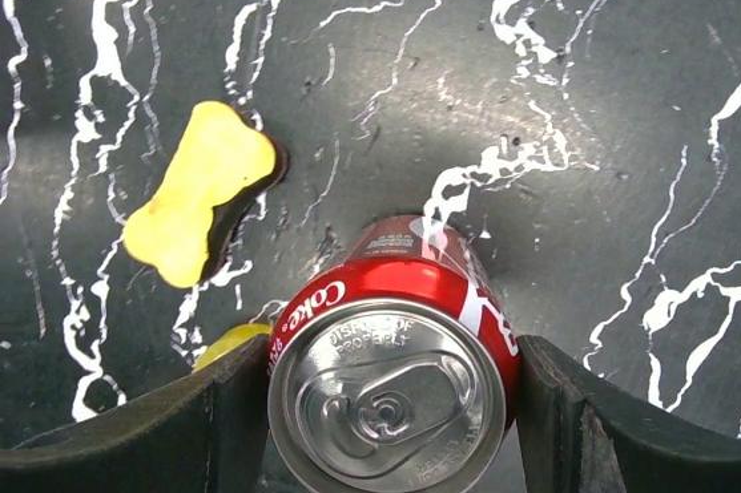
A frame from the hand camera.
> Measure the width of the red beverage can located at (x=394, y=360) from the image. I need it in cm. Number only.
6
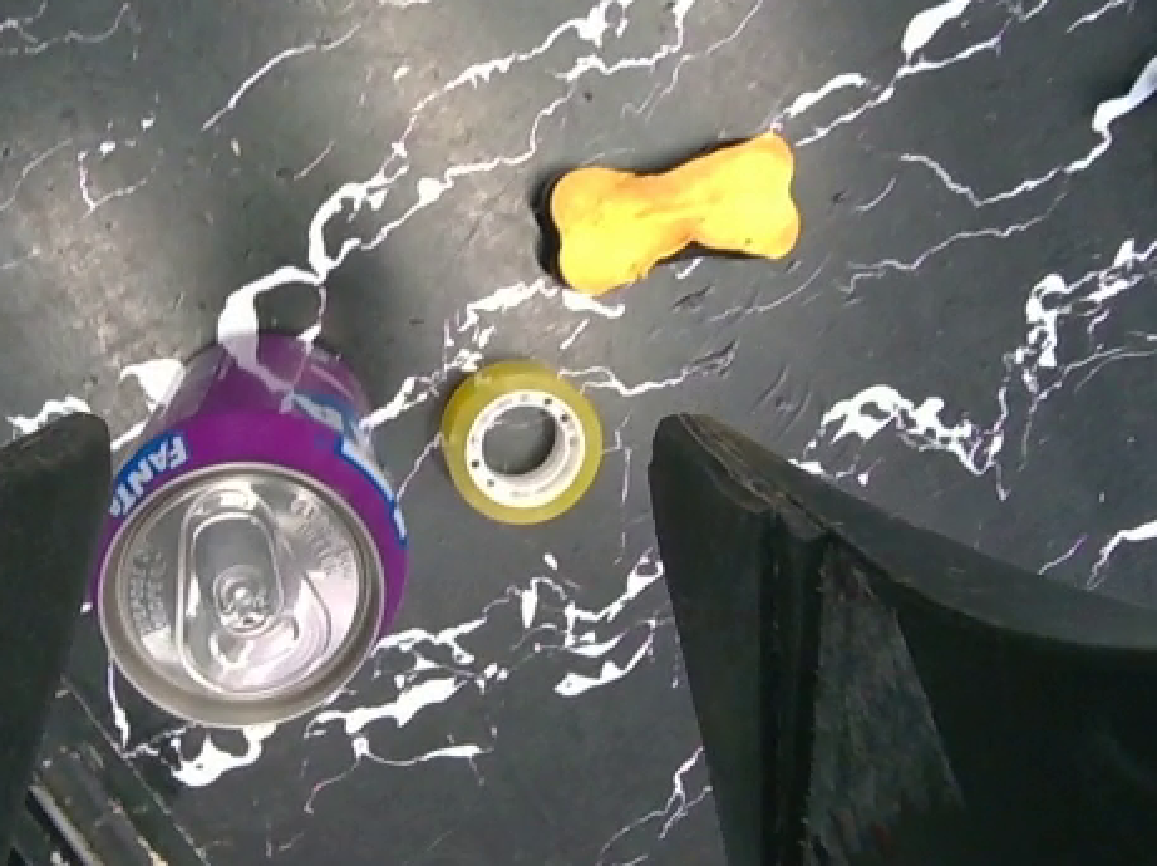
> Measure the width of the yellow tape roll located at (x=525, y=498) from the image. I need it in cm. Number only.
5
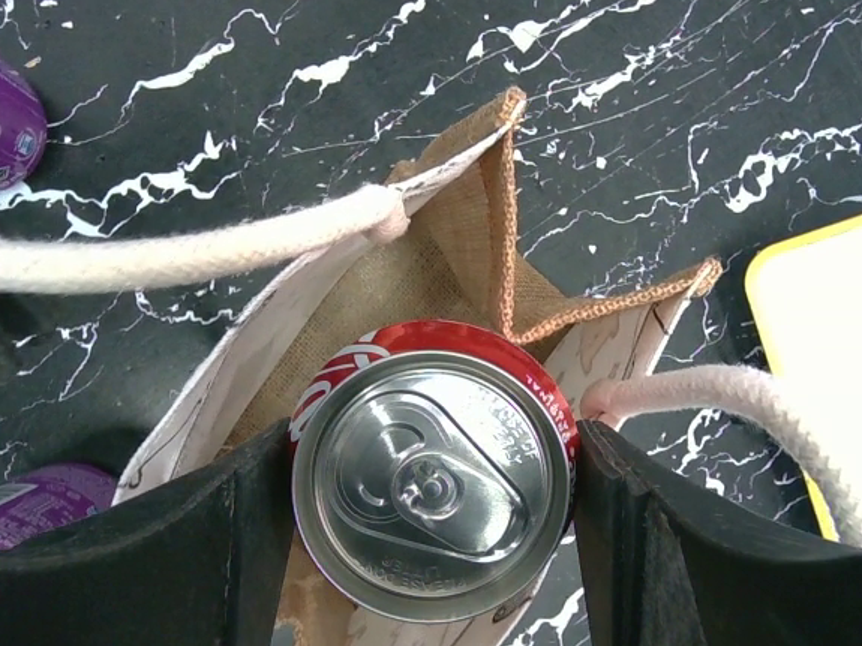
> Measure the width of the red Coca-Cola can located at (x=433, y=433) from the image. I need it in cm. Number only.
5
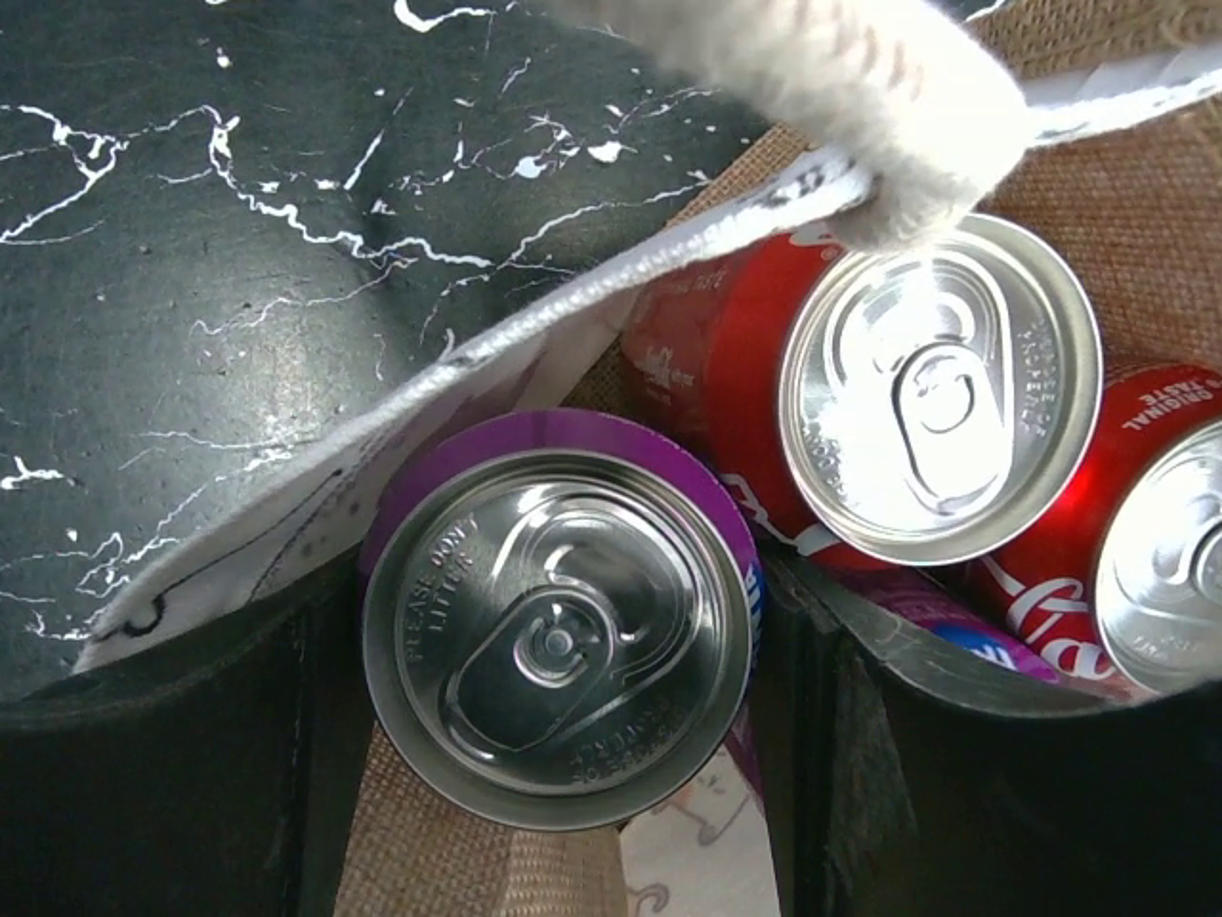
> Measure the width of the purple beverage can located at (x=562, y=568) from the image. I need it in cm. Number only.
5
